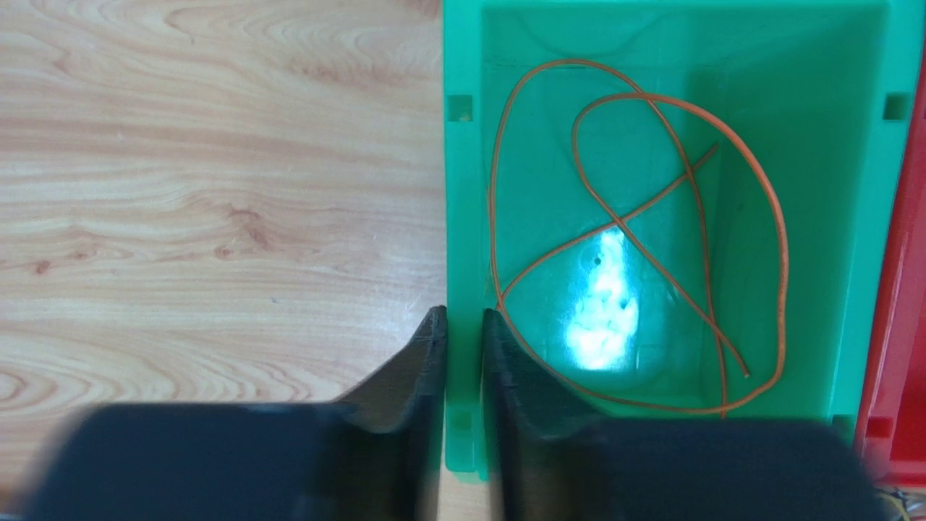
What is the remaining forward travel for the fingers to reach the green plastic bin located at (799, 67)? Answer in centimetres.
6 centimeters.
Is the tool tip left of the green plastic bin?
Yes.
